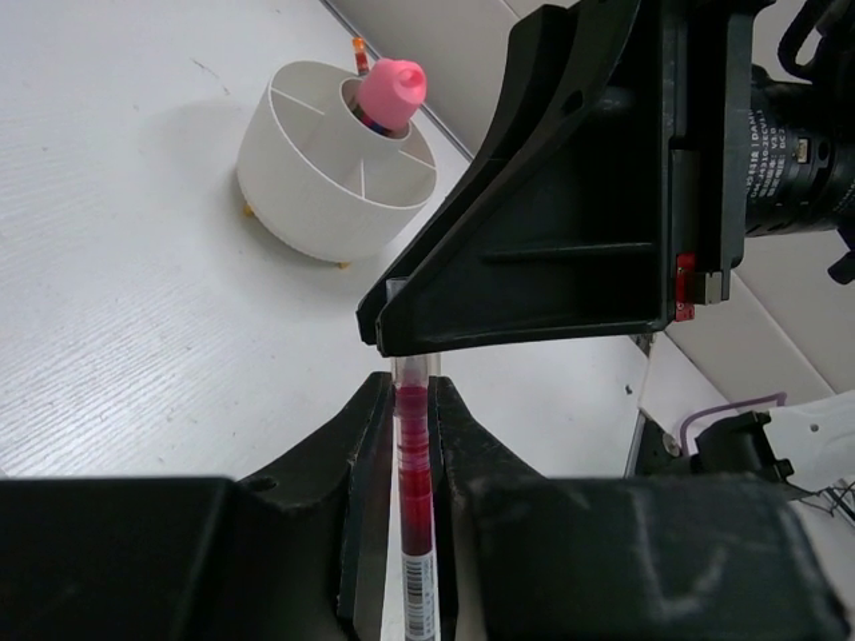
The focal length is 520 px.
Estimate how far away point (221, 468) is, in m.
0.31
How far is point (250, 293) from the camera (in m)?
0.39
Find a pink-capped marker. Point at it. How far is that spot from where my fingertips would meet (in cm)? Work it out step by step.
Where the fingertips would meet: pixel (410, 385), depth ≈ 14.9 cm
Pink-capped marker: pixel (393, 90), depth ≈ 36.1 cm
Ahead = object depth - fingertip depth = 36.1 - 14.9 = 21.2 cm
Right of the fingertips ≈ -2.1 cm
Down from the fingertips ≈ -18.1 cm
Total distance = √(ahead² + right² + down²) = √(21.2² + (-2.1)² + (-18.1)²) = 28.0 cm
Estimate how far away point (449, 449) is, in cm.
9.0
